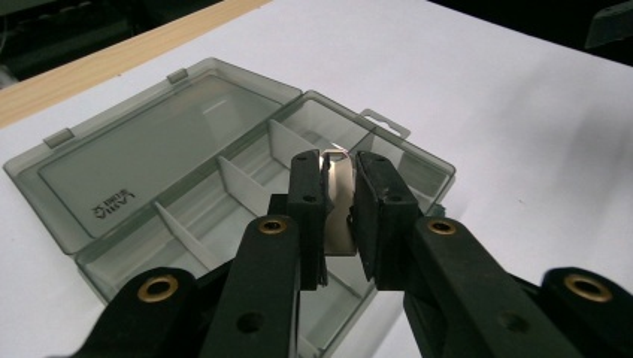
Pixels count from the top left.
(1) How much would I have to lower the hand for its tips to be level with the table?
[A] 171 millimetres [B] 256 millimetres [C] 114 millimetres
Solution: [C]
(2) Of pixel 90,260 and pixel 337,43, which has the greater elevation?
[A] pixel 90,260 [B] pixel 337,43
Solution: [A]
